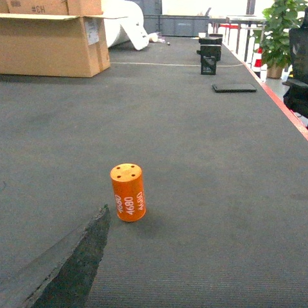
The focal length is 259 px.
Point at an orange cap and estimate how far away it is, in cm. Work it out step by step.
Position in the image: (127, 191)
Edges: (124, 163), (134, 221)
Size in pixels = sqrt((134 - 124)^2 + (221 - 163)^2) = 59 px
Physical size: about 9.0 cm
Depth = focal length * physical size / size in pixels = 259 * 9.0 / 59 = 39.5 cm
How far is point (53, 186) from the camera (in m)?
0.469
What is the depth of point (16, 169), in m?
0.514
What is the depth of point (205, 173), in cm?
51.6
